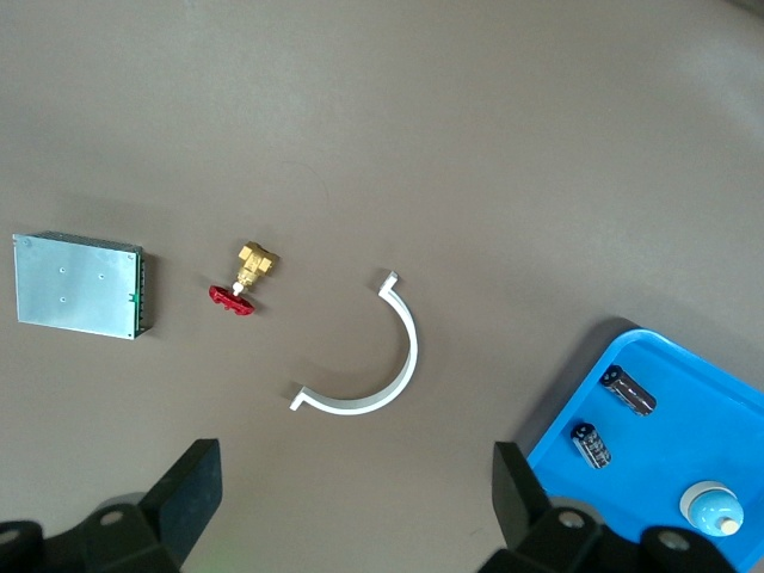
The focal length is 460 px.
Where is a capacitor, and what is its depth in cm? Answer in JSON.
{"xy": [585, 435], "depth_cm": 53.9}
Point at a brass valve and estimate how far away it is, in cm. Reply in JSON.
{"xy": [258, 262], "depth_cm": 49.6}
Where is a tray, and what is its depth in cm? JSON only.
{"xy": [701, 435], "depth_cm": 56.4}
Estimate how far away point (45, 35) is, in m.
0.46
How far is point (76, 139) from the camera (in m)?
0.49
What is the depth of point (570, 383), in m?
0.55
